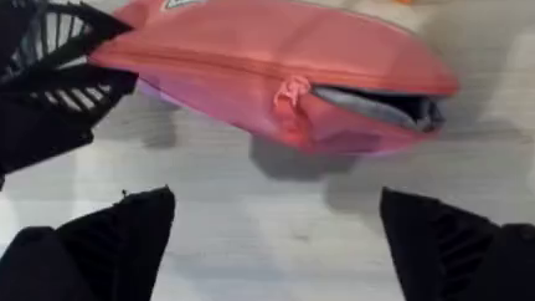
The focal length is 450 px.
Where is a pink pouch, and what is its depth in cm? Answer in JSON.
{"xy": [308, 72], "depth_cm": 23.1}
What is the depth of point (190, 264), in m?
0.391
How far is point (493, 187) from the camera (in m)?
0.314
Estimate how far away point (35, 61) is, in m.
0.246
